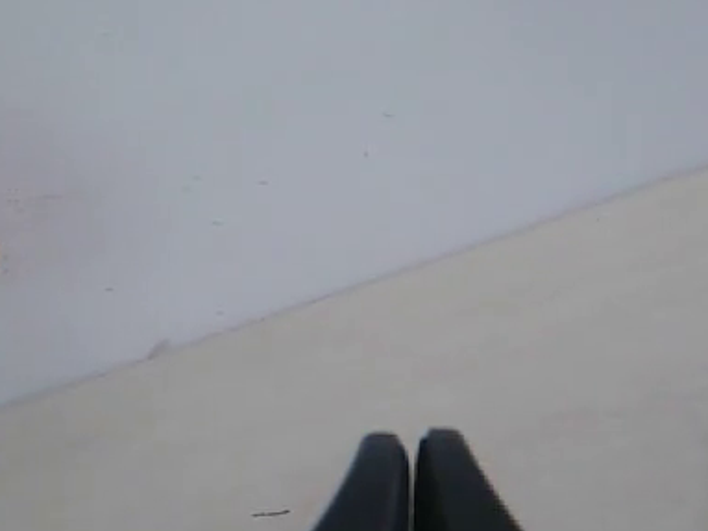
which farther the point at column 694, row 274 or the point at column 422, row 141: The point at column 422, row 141
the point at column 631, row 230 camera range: 64 cm
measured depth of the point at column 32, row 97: 65 cm
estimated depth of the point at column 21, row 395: 77 cm
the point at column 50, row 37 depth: 63 cm
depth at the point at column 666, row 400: 47 cm
